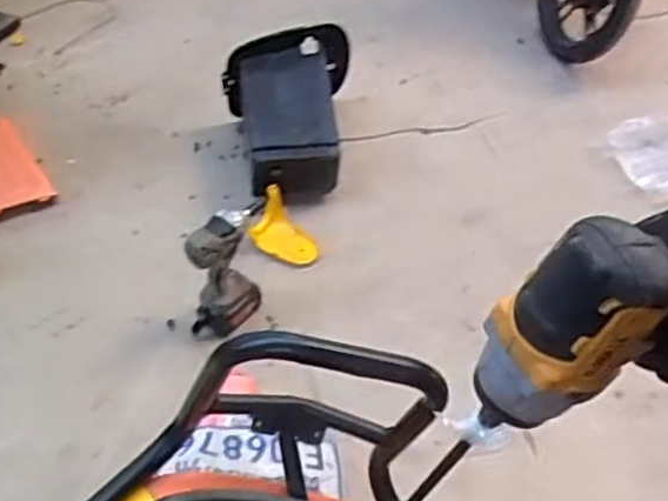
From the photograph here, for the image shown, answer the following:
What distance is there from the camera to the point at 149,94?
1.966m

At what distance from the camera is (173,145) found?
186.4 centimetres

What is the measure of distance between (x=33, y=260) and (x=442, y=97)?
1.039m

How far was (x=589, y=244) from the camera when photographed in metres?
0.385

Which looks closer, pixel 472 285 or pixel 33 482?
pixel 33 482

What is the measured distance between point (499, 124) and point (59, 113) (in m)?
1.058

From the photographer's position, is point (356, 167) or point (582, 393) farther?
point (356, 167)

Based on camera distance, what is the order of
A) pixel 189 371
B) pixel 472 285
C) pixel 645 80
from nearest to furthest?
pixel 189 371 → pixel 472 285 → pixel 645 80

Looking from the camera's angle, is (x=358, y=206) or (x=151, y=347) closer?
(x=151, y=347)

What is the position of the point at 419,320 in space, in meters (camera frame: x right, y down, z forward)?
(0.164, 0.136, 1.587)

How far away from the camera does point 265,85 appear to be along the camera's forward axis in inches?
68.54

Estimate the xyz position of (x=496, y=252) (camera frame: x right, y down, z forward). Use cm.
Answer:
(33.0, 0.3, 166.9)

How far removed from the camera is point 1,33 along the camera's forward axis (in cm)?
220.2

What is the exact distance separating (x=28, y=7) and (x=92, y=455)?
1532 mm

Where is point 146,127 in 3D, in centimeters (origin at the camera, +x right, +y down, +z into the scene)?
(-44.9, -29.4, 189.6)

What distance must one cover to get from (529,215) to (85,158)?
3.279 ft

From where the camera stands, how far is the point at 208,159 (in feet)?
6.047

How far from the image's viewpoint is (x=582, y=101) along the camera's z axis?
2029 millimetres

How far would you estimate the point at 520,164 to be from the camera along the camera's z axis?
185.3 cm

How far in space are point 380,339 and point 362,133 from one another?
623 mm

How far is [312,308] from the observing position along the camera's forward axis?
1.575 metres

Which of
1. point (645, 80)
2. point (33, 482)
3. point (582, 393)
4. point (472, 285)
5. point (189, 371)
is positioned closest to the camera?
point (582, 393)

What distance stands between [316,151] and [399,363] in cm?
116.3
